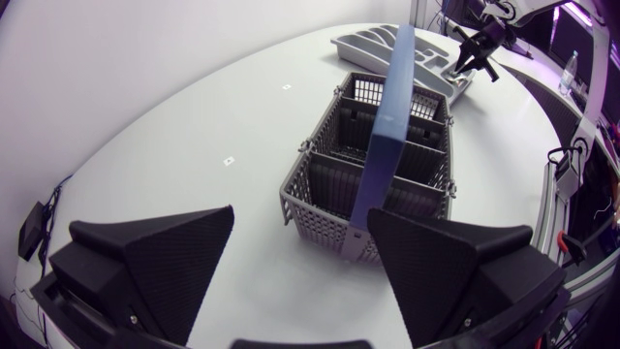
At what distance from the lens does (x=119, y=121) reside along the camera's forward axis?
491 mm

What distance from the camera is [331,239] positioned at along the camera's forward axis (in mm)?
218

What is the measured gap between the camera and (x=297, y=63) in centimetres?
57.6

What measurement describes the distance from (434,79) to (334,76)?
251mm

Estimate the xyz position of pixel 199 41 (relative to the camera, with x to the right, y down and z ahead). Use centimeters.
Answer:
(-30.3, -34.8, 53.6)

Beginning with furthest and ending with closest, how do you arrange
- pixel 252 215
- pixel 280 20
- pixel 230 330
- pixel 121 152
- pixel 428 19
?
pixel 428 19 → pixel 280 20 → pixel 121 152 → pixel 252 215 → pixel 230 330

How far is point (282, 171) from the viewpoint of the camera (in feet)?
1.139

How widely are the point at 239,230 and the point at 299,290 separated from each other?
118 millimetres

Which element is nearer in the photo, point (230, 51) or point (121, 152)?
point (121, 152)

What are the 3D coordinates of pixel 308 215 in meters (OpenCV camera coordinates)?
(0.007, 0.052, 0.194)

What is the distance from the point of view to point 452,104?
0.415 meters

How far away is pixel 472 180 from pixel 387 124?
0.321 meters

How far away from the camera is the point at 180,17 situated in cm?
45.3

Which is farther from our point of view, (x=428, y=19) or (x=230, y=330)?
(x=428, y=19)

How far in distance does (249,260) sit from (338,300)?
0.407 ft

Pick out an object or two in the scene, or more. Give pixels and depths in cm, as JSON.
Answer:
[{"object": "organizer", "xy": [363, 44], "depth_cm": 55.1}, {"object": "basket", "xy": [329, 184], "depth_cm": 23.0}]

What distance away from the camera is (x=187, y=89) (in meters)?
0.570

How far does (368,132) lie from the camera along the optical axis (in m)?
0.284
